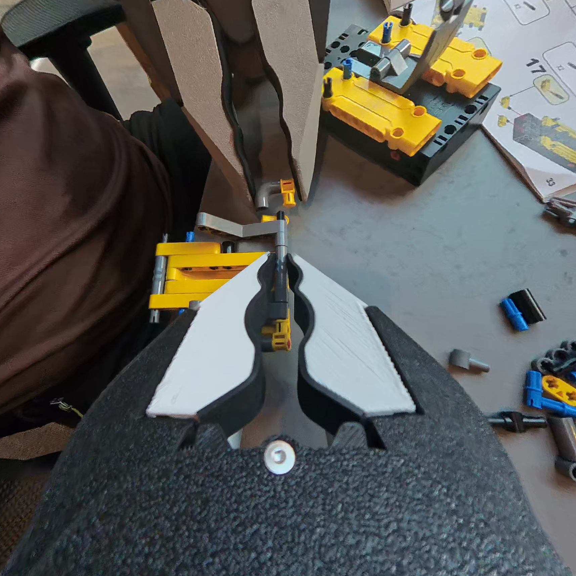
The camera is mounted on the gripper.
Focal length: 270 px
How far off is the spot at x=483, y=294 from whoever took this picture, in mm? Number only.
143

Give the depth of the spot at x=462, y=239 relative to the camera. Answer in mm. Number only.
152

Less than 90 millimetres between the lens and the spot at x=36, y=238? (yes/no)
no

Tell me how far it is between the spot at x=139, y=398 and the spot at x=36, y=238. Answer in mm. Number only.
203

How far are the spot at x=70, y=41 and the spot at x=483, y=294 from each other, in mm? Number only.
539

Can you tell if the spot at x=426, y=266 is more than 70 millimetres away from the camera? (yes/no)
yes

